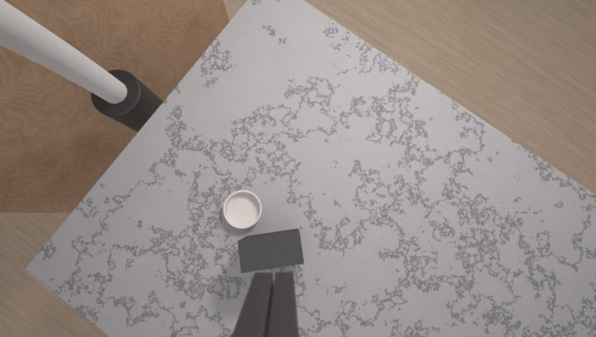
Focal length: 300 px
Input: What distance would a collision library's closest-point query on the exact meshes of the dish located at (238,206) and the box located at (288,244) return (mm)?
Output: 14 millimeters
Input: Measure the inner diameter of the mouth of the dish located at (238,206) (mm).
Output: 62 millimeters
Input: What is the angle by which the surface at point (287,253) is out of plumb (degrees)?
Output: 90 degrees
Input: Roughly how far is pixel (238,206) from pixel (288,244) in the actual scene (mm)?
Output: 142 millimeters
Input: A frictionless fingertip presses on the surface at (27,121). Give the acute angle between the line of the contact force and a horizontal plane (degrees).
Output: 0 degrees
